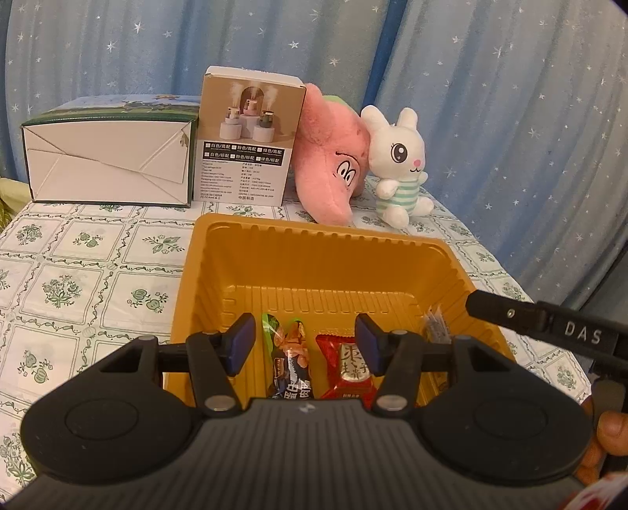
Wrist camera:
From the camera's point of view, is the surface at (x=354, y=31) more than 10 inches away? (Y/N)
Y.
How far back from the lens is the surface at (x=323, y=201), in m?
0.390
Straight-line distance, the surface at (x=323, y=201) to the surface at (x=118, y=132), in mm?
290
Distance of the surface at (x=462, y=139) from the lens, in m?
0.659
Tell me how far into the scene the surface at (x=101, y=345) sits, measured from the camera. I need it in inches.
7.7
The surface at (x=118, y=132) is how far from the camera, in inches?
11.6
